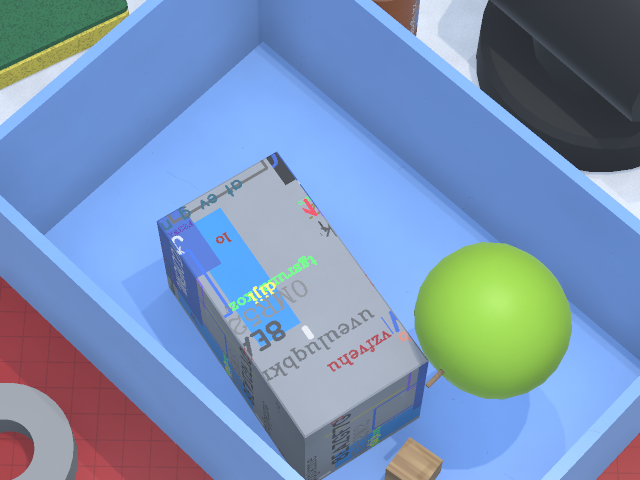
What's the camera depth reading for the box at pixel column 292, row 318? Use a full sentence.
The camera is separated from the box at pixel column 292, row 318 by 84.3 cm.
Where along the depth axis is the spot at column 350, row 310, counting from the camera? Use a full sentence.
The depth of the spot at column 350, row 310 is 84.5 cm.
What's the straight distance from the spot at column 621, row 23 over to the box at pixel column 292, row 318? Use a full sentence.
The straight-line distance between the spot at column 621, row 23 and the box at pixel column 292, row 318 is 21.1 cm.
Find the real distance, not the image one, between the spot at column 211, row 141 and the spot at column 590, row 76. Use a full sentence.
The spot at column 211, row 141 and the spot at column 590, row 76 are 20.9 cm apart.
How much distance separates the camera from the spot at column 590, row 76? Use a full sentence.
The distance from the camera to the spot at column 590, row 76 comes out to 89.8 cm.
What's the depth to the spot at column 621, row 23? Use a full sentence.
The distance between the lens and the spot at column 621, row 23 is 86.6 cm.
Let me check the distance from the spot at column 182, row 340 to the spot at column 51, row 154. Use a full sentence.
Measured point to point, the spot at column 182, row 340 and the spot at column 51, row 154 are 11.7 cm apart.
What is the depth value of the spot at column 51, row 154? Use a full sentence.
The photo places the spot at column 51, row 154 at a depth of 89.4 cm.
